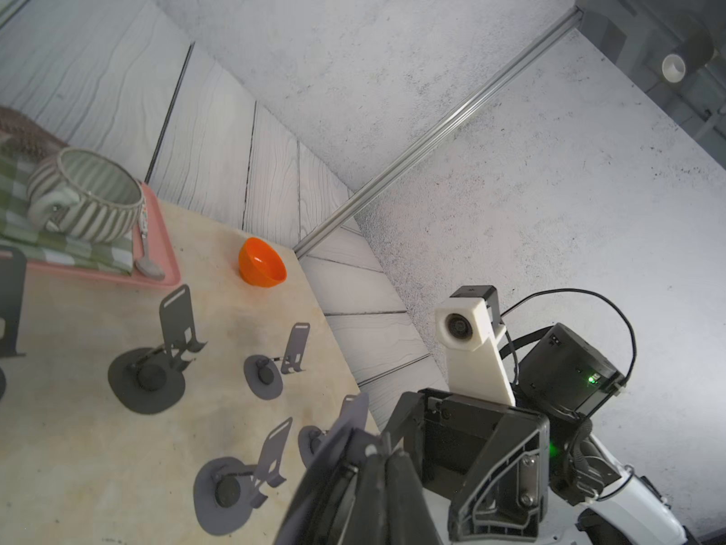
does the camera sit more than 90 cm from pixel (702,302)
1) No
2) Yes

1

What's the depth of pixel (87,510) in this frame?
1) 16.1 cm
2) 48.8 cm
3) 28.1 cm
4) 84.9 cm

3

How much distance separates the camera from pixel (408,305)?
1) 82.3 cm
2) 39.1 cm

1

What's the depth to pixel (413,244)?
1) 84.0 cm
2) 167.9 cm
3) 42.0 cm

1

